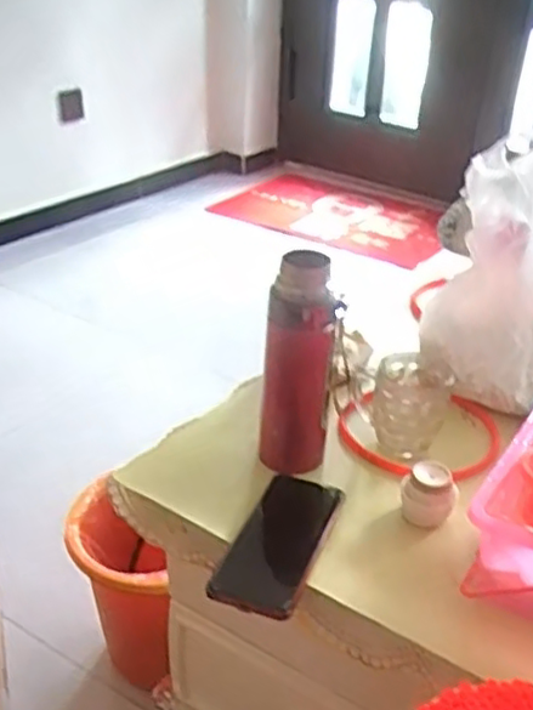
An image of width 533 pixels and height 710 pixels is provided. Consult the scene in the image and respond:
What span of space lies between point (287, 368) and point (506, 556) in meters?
0.254

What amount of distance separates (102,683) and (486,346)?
71.0 cm

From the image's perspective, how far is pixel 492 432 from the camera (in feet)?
2.849

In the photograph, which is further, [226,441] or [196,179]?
[196,179]

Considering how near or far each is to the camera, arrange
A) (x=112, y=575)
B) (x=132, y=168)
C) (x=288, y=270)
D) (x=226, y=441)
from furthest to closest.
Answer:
(x=132, y=168) > (x=112, y=575) > (x=226, y=441) > (x=288, y=270)

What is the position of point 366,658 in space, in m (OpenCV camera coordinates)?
(0.085, 0.259, 0.631)

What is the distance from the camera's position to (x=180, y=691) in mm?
907

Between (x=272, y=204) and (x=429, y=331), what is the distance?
6.467 feet

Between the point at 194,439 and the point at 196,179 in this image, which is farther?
the point at 196,179

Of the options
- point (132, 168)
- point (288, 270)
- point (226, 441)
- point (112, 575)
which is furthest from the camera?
point (132, 168)

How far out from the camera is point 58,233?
2.385 m

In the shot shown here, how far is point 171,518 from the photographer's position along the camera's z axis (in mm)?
720

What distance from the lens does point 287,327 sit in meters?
0.695

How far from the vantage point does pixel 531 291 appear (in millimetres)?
876

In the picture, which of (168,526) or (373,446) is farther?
(373,446)

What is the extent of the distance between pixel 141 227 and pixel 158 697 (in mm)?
1828

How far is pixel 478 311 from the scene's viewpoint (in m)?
0.900

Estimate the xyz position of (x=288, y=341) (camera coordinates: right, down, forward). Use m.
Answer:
(0.020, -0.011, 0.694)

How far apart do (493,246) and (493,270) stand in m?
0.030

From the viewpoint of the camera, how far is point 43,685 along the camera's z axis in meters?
1.085

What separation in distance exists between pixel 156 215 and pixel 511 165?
1780 millimetres

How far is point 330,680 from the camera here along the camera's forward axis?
74.2cm

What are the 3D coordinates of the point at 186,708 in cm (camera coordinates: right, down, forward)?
(-9.8, 42.9, 90.5)
